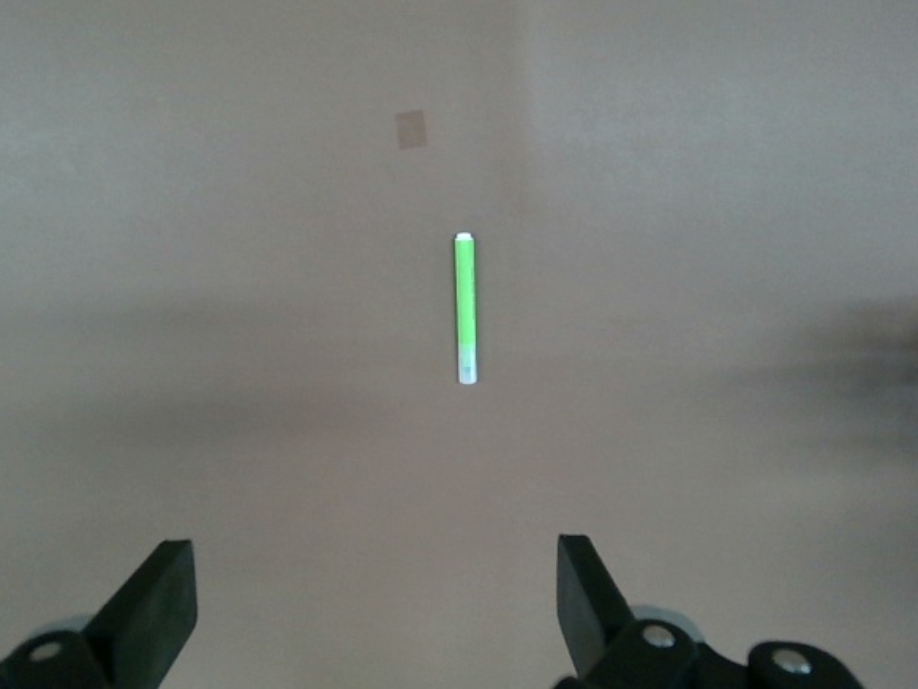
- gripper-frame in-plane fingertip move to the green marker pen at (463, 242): Right 4.9 centimetres, up 9.3 centimetres
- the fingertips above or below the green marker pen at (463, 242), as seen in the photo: Below
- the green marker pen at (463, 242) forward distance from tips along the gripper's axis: 36.8 centimetres
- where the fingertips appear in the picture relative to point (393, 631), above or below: Above
